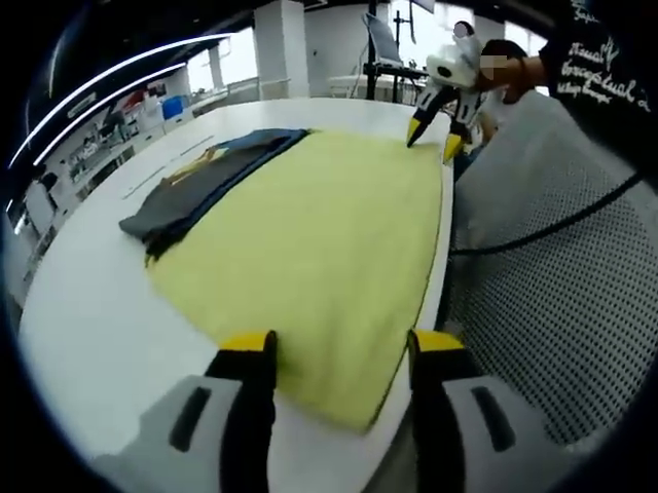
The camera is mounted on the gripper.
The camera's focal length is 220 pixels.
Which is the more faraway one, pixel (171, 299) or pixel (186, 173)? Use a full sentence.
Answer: Looking at pixel (171, 299) and pixel (186, 173), the one further back is pixel (186, 173).
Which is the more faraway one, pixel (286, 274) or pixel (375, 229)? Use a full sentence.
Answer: Looking at pixel (286, 274) and pixel (375, 229), the one further back is pixel (375, 229).
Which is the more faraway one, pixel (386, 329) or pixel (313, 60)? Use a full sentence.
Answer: Looking at pixel (386, 329) and pixel (313, 60), the one further back is pixel (313, 60).
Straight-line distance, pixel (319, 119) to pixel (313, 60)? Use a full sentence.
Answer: A string stretched from pixel (319, 119) to pixel (313, 60) would measure 508.5cm.
